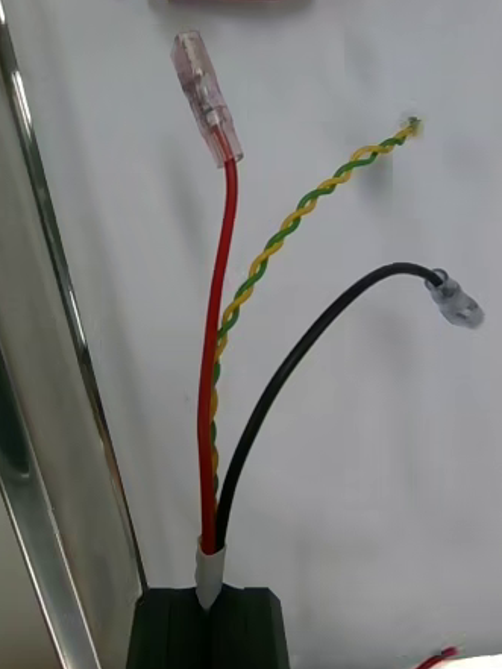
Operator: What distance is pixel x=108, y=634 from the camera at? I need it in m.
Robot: Estimated at 0.17 m.
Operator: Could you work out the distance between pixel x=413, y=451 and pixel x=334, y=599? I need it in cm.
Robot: About 6 cm apart.
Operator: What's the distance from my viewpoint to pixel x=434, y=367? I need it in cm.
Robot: That's 16 cm.
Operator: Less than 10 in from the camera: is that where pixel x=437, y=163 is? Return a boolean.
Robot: true
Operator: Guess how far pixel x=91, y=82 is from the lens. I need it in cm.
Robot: 14 cm.
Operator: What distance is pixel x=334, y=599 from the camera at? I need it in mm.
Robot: Somewhere near 189 mm.
